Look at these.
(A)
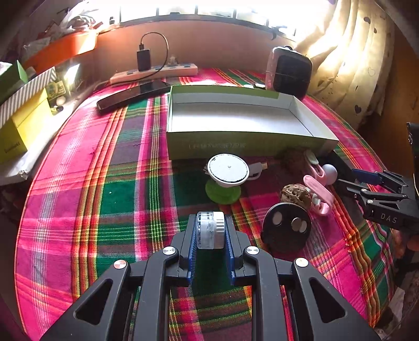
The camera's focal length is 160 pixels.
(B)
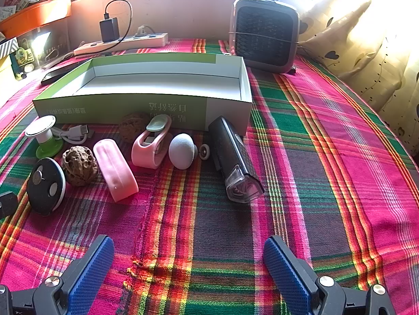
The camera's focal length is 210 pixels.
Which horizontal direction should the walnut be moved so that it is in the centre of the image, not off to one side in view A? left
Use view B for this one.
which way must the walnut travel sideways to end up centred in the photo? right
